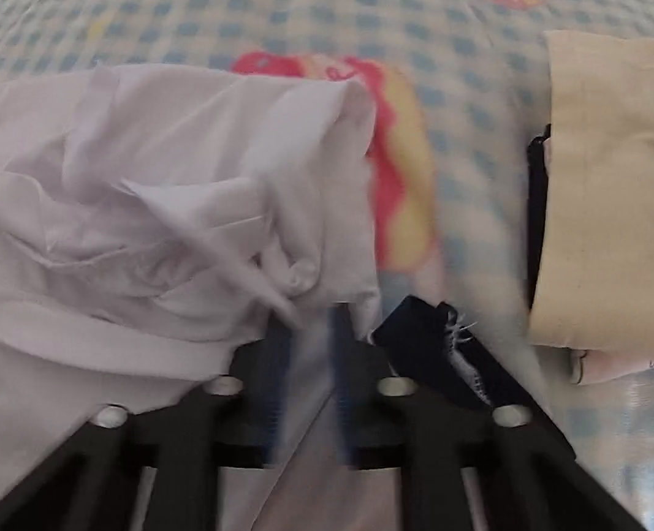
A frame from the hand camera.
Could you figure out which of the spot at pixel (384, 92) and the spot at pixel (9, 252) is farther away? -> The spot at pixel (384, 92)
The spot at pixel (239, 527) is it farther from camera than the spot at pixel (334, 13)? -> No
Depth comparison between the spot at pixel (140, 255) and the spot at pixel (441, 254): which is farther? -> The spot at pixel (441, 254)
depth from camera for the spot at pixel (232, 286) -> Around 12.7 centimeters
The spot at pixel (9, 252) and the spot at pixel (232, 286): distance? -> Around 11.5 centimeters
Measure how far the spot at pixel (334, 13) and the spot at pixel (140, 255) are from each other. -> Around 18.2 centimeters
